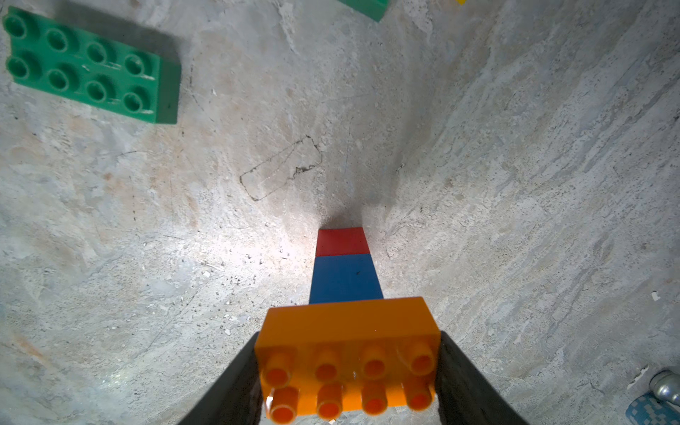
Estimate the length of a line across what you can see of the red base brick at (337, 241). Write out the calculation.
Actual span ≈ 3.2 cm
Endpoints: (317, 243), (366, 240)
Span in pixels = √((366 - 317)² + (243 - 240)²) = 49 px
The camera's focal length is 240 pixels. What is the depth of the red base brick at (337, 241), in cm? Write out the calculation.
Depth = focal length × actual span / span in pixels = 240 × 3.2 / 49 = 15.7 cm
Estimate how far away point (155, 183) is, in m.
0.149
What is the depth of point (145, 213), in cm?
15.4
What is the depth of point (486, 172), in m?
0.168
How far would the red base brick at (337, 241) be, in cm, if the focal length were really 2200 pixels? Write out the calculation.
Depth = focal length × actual span / span in pixels = 2200 × 3.2 / 49 = 143.7 cm
